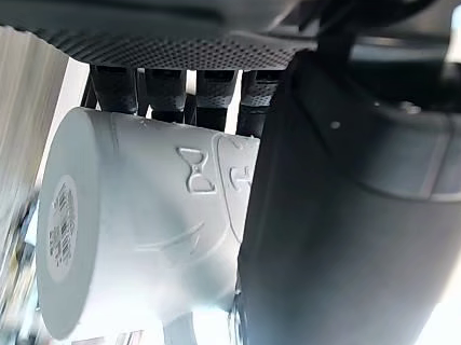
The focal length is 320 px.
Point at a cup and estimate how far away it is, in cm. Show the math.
Location: (144, 198)
Opposite edges: (122, 331), (157, 122)
Size in the image = √((157 − 122)² + (331 − 122)²) = 212 px
True size ≈ 6.5 cm
Distance from the camera = focal length × true size / size in the image = 320 × 6.5 / 212 = 9.8 cm
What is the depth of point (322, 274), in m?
0.057
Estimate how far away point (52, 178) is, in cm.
11.5
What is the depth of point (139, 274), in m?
0.088
